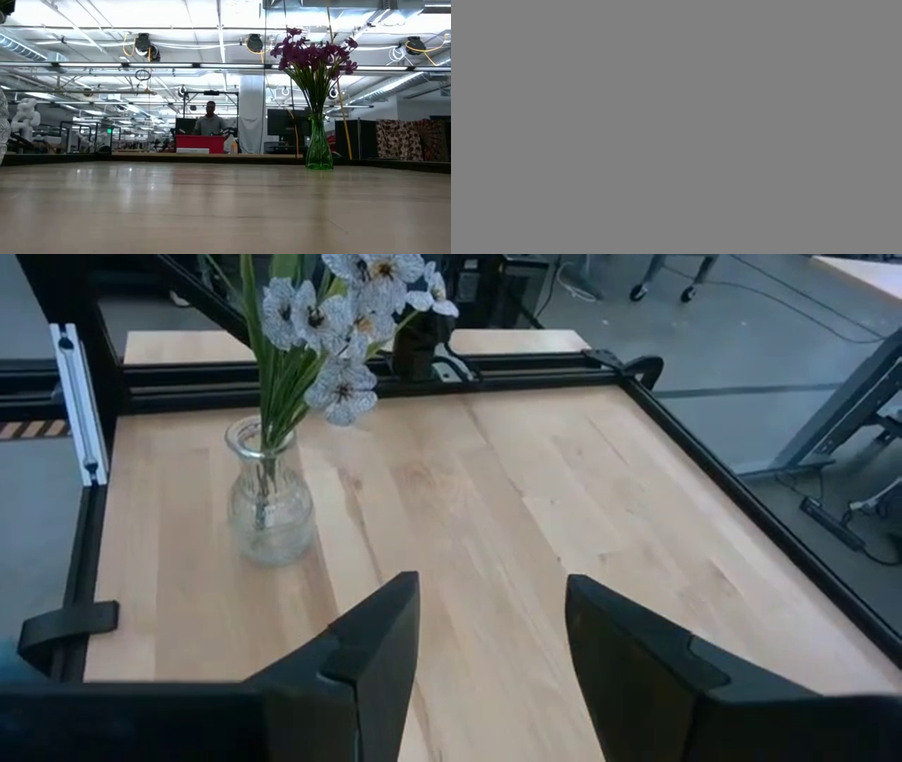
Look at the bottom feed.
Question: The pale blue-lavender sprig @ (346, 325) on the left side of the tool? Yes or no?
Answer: Yes

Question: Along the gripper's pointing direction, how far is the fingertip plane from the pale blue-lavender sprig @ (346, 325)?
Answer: Approx. 0.142 metres.

